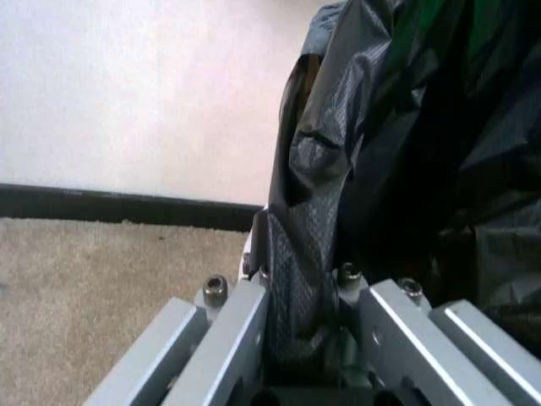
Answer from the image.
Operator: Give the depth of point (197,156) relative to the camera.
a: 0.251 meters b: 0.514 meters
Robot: b
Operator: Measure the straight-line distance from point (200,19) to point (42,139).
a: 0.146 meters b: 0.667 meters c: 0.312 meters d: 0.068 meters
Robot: c
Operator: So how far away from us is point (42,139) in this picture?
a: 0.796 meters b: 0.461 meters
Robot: b
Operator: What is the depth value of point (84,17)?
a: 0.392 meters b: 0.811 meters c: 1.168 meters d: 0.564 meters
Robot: a
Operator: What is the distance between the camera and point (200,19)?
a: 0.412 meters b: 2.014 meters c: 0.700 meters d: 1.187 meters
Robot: a
